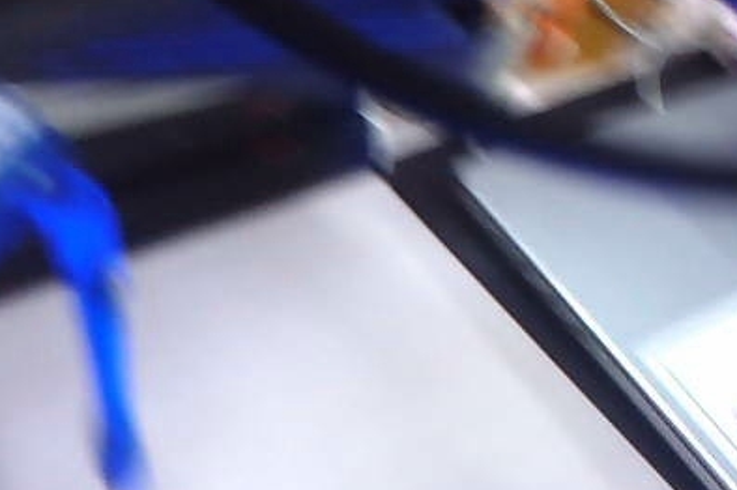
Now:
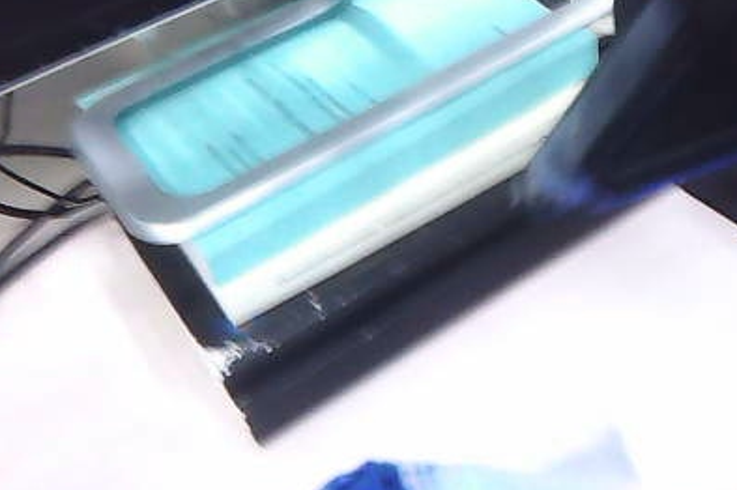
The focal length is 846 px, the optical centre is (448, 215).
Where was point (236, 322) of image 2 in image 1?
out of view
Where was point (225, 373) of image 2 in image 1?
out of view
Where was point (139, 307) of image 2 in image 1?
out of view
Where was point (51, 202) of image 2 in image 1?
out of view
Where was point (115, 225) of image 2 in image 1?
out of view
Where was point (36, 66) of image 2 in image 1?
out of view
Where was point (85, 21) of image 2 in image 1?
out of view
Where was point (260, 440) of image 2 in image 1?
out of view
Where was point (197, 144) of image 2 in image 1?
out of view
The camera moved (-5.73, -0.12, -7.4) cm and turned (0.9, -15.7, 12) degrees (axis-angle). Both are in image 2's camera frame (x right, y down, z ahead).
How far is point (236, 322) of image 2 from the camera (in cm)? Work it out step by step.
Match in image 1: out of view, so can't triangulate
Depth: about 41.6 cm
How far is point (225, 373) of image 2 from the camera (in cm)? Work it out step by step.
Match in image 1: out of view, so can't triangulate
Depth: about 40.2 cm
